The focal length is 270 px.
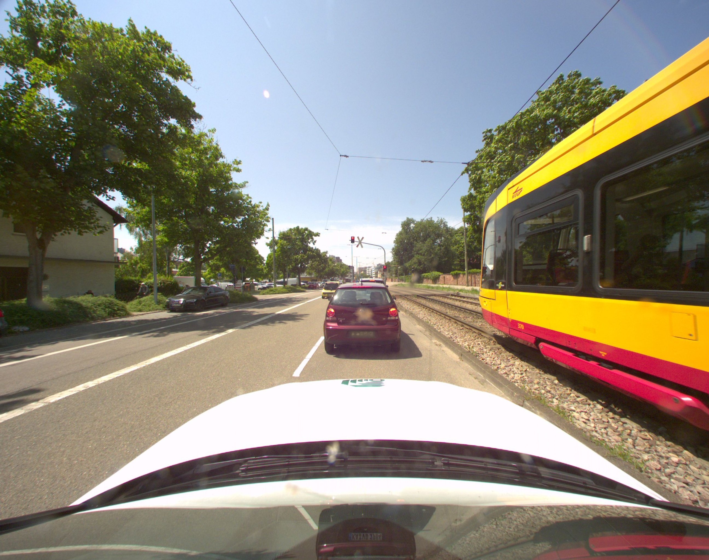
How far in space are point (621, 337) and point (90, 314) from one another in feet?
56.1

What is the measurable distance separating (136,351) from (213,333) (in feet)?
6.40

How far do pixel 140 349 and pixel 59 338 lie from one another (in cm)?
503

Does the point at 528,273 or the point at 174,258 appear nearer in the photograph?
the point at 528,273

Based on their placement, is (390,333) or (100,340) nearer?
(390,333)

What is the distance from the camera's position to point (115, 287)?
20.6m

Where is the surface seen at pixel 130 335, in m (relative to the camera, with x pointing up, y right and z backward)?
(-1.75, -7.09, -8.21)

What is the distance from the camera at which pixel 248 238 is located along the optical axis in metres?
23.4

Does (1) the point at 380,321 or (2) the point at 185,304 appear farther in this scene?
(2) the point at 185,304

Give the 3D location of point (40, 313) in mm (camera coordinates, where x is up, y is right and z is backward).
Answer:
(-1315, -12103, -10058)

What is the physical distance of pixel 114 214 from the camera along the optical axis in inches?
797

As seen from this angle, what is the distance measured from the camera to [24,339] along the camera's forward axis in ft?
27.2

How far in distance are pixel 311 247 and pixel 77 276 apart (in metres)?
33.7

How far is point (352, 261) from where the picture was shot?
6556cm

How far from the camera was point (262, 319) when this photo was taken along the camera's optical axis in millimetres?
10335

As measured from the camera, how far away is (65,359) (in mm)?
5514

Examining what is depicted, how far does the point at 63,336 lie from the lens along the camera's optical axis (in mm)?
8688

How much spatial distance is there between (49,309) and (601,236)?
1797cm

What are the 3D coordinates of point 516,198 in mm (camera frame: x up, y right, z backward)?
(1398, 2758, -4677)

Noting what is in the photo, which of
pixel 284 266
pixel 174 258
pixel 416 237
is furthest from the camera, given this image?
pixel 416 237

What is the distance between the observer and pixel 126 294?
68.3 feet

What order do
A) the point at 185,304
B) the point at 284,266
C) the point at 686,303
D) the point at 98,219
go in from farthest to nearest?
the point at 284,266 > the point at 185,304 > the point at 98,219 > the point at 686,303

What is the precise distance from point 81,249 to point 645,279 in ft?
88.7
